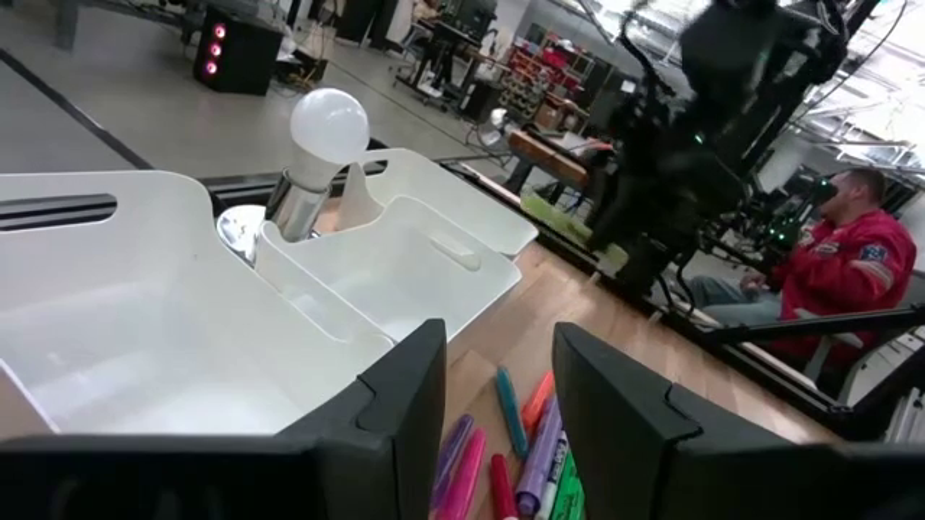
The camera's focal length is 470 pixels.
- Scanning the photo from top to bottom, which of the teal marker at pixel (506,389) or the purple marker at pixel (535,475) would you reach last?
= the purple marker
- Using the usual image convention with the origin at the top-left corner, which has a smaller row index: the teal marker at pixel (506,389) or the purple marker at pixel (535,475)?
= the teal marker
